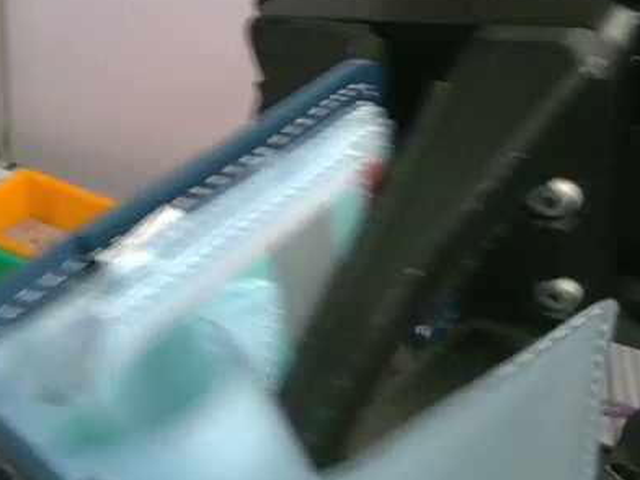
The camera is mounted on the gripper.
[INFO] farther from viewpoint the spot at pixel x=454, y=394 vs the spot at pixel x=497, y=435: The spot at pixel x=454, y=394
[INFO] estimated depth of the spot at pixel x=306, y=209: 9 centimetres
[INFO] true distance the spot at pixel x=454, y=394 to the spot at pixel x=497, y=435: 3 centimetres
[INFO] nearest to cam (the spot at pixel x=250, y=77|the spot at pixel x=622, y=128): The spot at pixel x=622, y=128
[INFO] the spot at pixel x=516, y=92 camera range: 10 centimetres
[INFO] viewer distance to the spot at pixel x=541, y=134: 10 centimetres
